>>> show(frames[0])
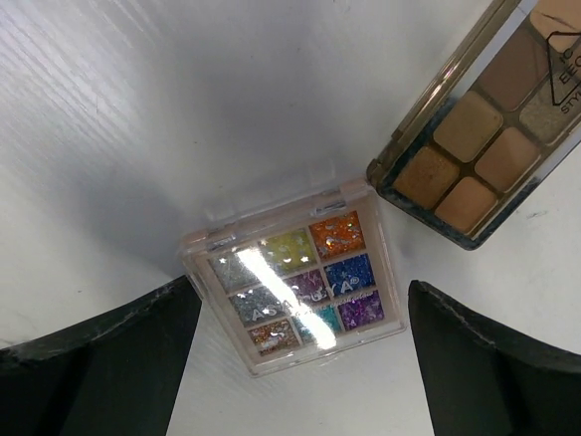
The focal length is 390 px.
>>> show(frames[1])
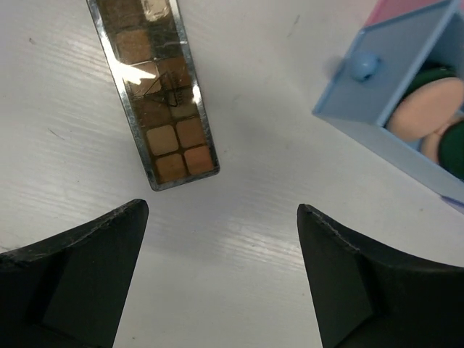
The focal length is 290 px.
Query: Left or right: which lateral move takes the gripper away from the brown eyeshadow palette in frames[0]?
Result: left
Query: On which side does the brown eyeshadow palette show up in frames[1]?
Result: left
